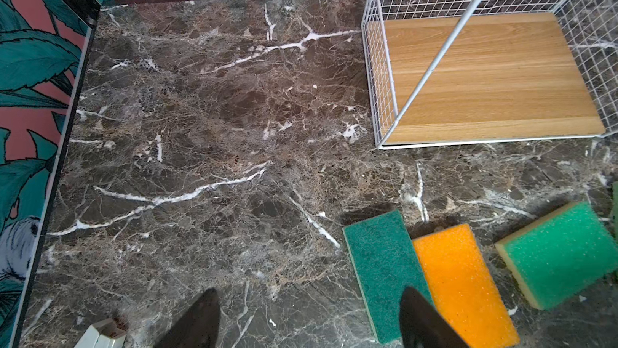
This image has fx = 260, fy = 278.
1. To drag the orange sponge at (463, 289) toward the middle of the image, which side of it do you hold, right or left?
left
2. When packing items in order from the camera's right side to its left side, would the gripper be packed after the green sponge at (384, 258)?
yes
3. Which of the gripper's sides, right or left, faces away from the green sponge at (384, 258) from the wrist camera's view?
left
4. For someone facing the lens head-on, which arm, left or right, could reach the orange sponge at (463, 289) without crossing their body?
left
